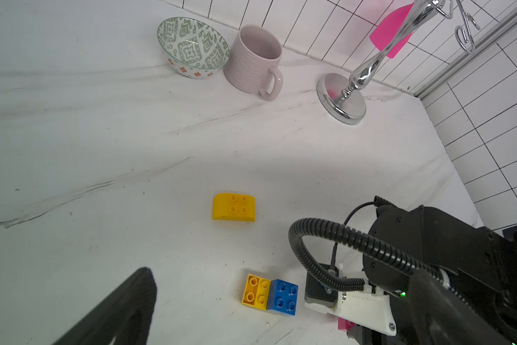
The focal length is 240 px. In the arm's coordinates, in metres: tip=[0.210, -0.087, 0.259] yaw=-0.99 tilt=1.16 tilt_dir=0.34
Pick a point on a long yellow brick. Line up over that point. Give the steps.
Long yellow brick: pixel (234, 208)
Spot straight below the gripper: (179, 314)
Error right in the image ≈ 0.042 m
Error up in the image ≈ 0.116 m
Image right, in the arm's axes = (cos(yaw), sin(yaw)) = (cos(-0.99), sin(-0.99)) = (0.549, -0.836)
Image up, in the arm's axes = (-sin(yaw), cos(yaw)) = (0.836, 0.549)
Move = error right × image right + error up × image up = 0.042 × (0.549, -0.836) + 0.116 × (0.836, 0.549) = (0.120, 0.029) m
Target = tip + move = (0.210, -0.087) + (0.120, 0.029) = (0.330, -0.058) m
Distance to move = √(0.120² + 0.029²) = 0.123 m
Lined up to begin with (within 0.02 m)? 0.123 ≥ 0.02, so no
